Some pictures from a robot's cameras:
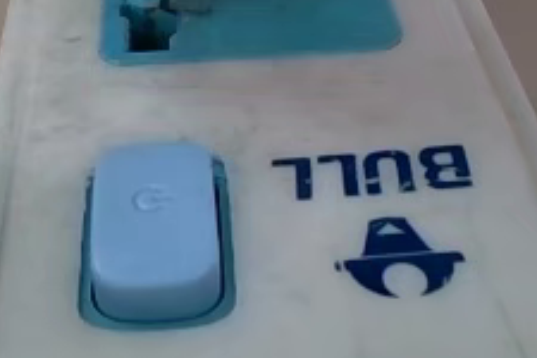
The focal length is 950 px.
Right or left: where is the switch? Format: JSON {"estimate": "left"}
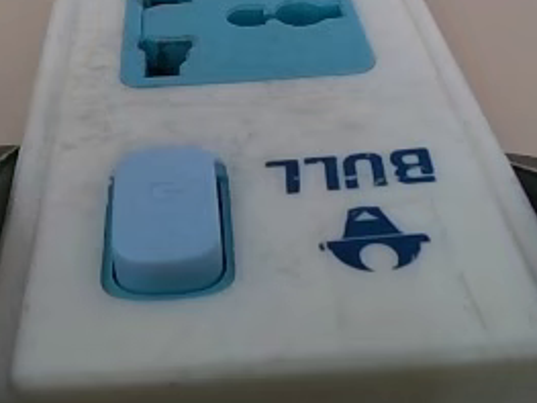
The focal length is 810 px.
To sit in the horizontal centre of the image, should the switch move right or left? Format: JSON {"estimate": "right"}
